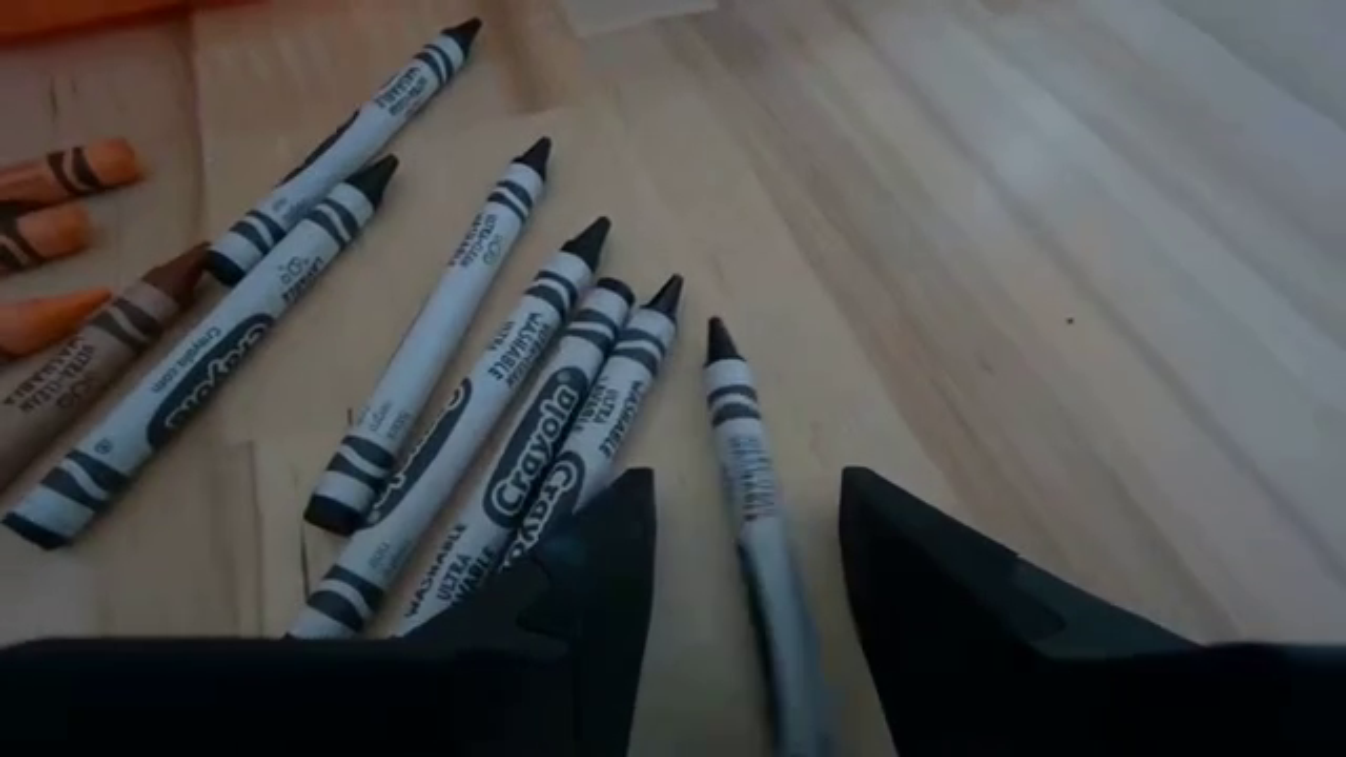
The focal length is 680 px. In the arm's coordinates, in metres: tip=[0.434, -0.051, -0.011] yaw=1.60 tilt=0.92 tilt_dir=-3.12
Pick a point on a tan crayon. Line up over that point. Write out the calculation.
Tan crayon: at (64, 387)
Spot straight below the gripper: (745, 496)
Gap right in the image ≈ -0.117 m
Gap up in the image ≈ 0.017 m
Image right, in the arm's axes = (cos(yaw), sin(yaw)) = (cos(1.60), sin(1.60)) = (-0.029, 1.000)
Image up, in the arm's axes = (-sin(yaw), cos(yaw)) = (-1.000, -0.029)
Move = gap right * image right + gap up * image up = -0.117 * (-0.029, 1.000) + 0.017 * (-1.000, -0.029) = (-0.014, -0.117) m
Target = tip + move = (0.434, -0.051) + (-0.014, -0.117) = (0.420, -0.168) m
Length of the move = sqrt((-0.014)^2 + (-0.117)^2) = 0.118 m
Lined up before moving (within 0.02 m)? 0.118 >= 0.02, so no
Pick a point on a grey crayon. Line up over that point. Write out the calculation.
Grey crayon: at (375, 123)
Spot straight below the gripper: (745, 496)
Gap right in the image ≈ -0.080 m
Gap up in the image ≈ 0.085 m
Image right, in the arm's axes = (cos(yaw), sin(yaw)) = (cos(1.60), sin(1.60)) = (-0.029, 1.000)
Image up, in the arm's axes = (-sin(yaw), cos(yaw)) = (-1.000, -0.029)
Move = gap right * image right + gap up * image up = -0.080 * (-0.029, 1.000) + 0.085 * (-1.000, -0.029) = (-0.083, -0.082) m
Target = tip + move = (0.434, -0.051) + (-0.083, -0.082) = (0.351, -0.133) m
Length of the move = sqrt((-0.083)^2 + (-0.082)^2) = 0.117 m
Lined up before moving (within 0.02 m)? 0.117 >= 0.02, so no
